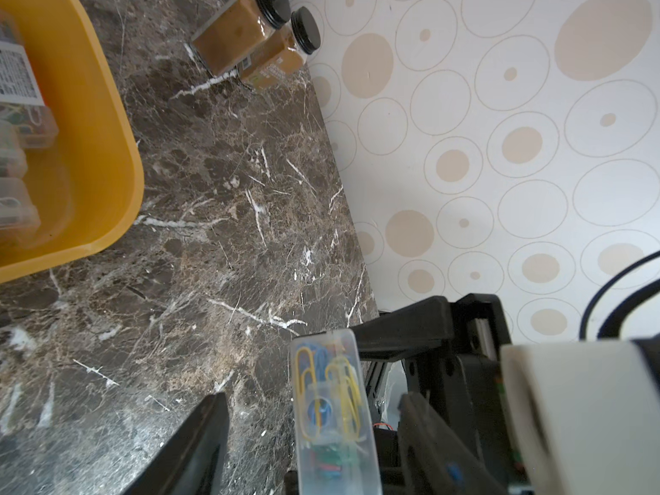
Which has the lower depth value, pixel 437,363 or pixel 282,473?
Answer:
pixel 437,363
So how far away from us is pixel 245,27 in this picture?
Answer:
about 278 millimeters
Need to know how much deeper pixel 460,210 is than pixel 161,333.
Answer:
about 375 millimeters
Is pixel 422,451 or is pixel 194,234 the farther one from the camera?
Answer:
pixel 194,234
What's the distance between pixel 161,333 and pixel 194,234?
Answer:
about 89 millimeters
